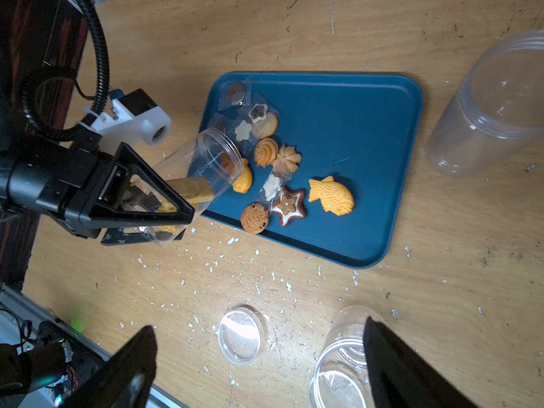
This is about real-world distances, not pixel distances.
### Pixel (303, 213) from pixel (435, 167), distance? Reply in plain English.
A straight line from pixel (303, 213) to pixel (435, 167) would be 151mm long.

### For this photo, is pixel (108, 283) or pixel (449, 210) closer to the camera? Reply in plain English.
In the depth comparison of pixel (108, 283) and pixel (449, 210), the closer one is pixel (449, 210).

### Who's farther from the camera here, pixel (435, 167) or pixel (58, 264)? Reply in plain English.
In this photo, of pixel (435, 167) and pixel (58, 264), the more distant one is pixel (58, 264).

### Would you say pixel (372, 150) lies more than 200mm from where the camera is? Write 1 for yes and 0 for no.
1

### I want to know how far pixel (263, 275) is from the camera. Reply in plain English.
From where the picture was taken, pixel (263, 275) is about 322mm away.

